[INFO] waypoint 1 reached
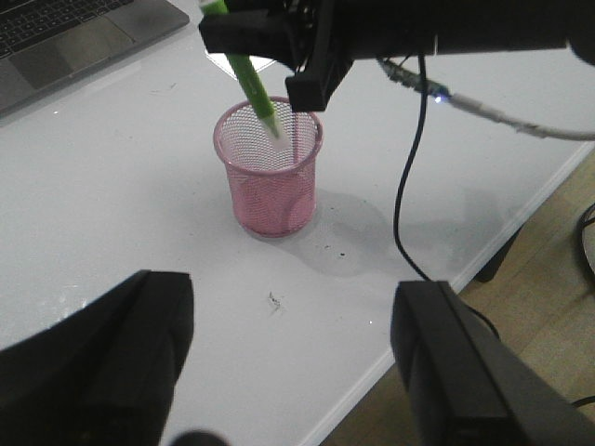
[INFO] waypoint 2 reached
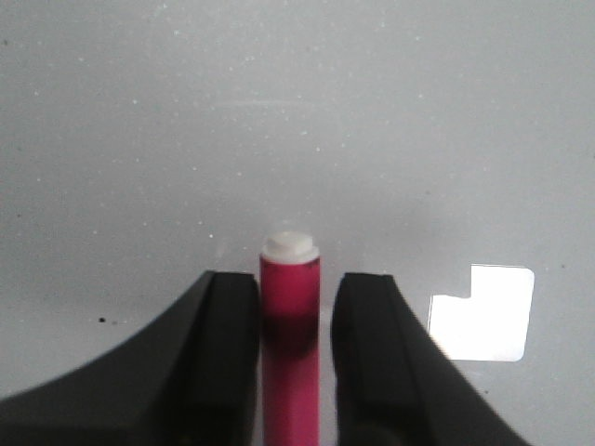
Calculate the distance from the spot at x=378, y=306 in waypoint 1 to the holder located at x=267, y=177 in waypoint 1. 14.7 centimetres
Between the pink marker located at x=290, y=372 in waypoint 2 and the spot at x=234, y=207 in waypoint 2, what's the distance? 4.6 centimetres
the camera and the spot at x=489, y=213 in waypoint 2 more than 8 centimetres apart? yes
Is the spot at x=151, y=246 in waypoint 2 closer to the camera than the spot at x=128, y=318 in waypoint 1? no
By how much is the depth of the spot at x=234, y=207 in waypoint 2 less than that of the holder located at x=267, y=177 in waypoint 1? 22.0 centimetres
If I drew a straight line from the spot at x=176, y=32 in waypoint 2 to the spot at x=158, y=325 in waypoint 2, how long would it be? 7.5 centimetres
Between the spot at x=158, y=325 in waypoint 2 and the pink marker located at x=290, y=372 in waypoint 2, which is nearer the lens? the spot at x=158, y=325 in waypoint 2
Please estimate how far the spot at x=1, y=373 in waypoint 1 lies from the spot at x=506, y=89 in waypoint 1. 57.6 centimetres
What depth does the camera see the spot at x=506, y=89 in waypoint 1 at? 54.2 centimetres
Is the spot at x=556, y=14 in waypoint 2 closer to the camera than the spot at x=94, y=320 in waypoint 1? no
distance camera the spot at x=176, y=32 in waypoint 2 11.9 centimetres
